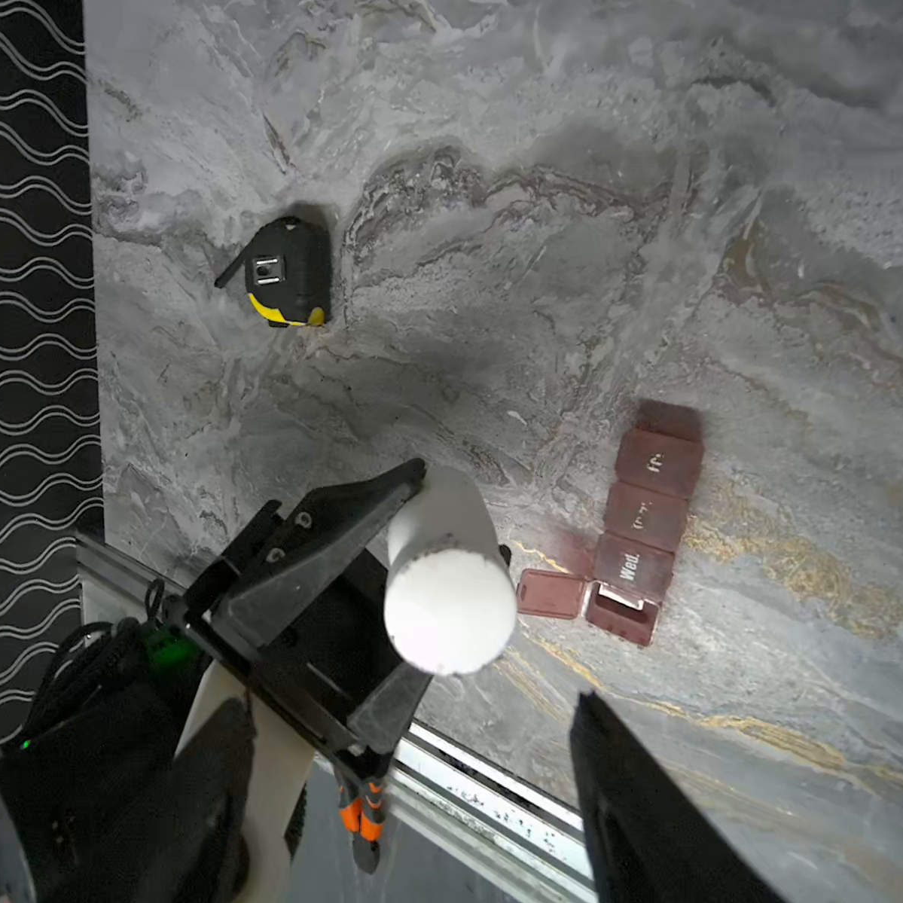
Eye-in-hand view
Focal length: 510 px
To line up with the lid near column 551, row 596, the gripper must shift right.
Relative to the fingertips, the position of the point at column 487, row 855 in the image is lower.
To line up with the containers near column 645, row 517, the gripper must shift right.
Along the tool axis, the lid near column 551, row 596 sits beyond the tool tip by 166 mm.
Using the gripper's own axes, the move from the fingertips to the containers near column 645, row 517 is 129 mm to the right, 72 mm down and 164 mm forward.
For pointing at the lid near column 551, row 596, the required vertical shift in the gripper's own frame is down.
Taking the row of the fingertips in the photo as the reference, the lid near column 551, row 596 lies above it.
